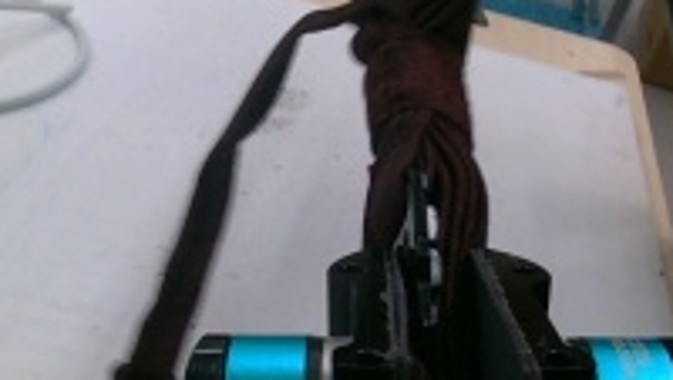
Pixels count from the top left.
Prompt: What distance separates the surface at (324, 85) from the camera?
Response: Approximately 17.1 inches.

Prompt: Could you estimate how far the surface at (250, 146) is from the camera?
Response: Approximately 14.7 inches.

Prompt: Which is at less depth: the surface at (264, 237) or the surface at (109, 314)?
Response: The surface at (109, 314).

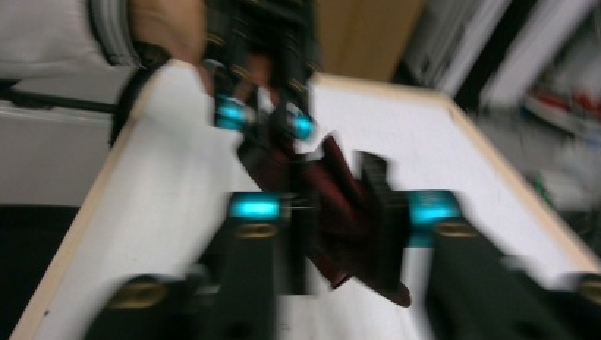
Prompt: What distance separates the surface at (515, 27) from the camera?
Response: Approximately 65.0 inches.

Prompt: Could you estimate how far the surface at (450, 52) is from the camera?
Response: Approximately 76.2 inches.

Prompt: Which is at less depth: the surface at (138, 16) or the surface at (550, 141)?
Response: The surface at (138, 16).

